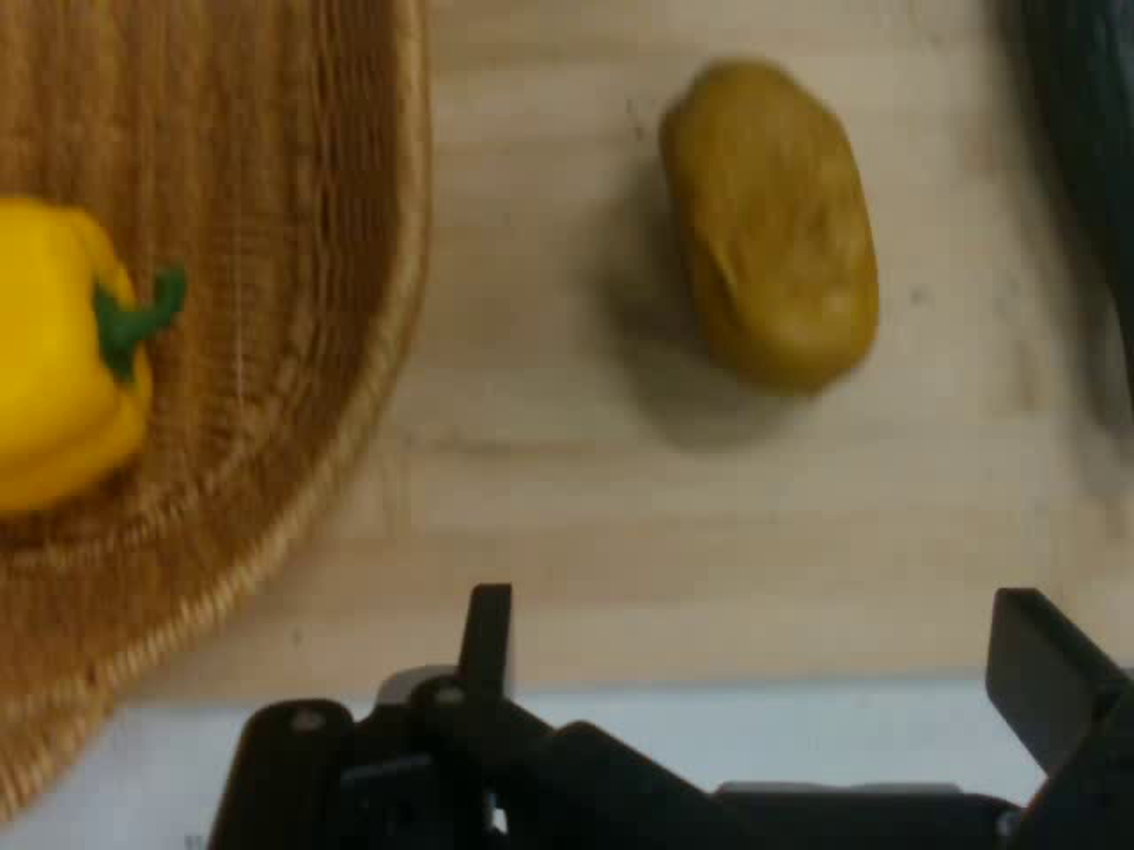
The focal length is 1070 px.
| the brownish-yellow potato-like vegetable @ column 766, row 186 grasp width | 5 cm |
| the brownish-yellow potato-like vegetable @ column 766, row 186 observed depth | 28 cm |
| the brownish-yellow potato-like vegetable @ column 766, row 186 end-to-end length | 9 cm |
